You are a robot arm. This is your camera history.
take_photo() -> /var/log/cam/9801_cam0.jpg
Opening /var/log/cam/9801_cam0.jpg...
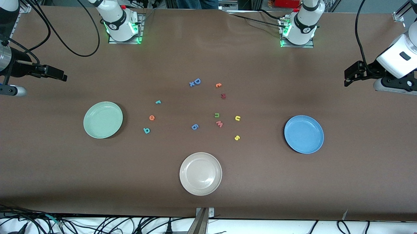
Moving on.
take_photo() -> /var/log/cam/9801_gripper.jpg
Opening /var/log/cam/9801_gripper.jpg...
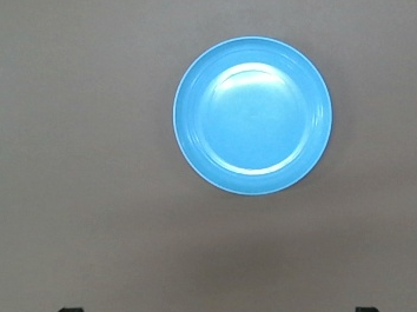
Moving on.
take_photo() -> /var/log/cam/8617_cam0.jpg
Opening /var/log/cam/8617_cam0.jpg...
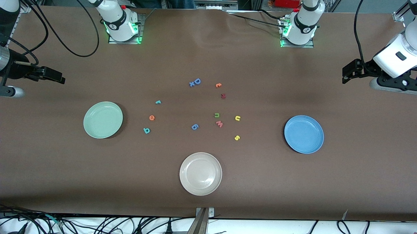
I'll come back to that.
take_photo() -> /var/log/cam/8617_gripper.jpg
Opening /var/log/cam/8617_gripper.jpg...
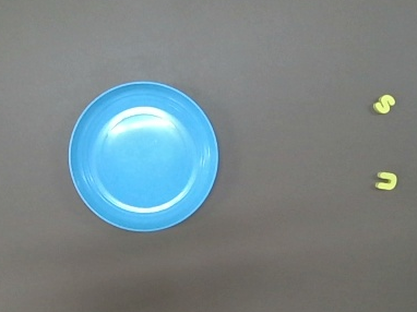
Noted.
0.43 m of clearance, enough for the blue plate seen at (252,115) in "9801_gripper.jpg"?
yep
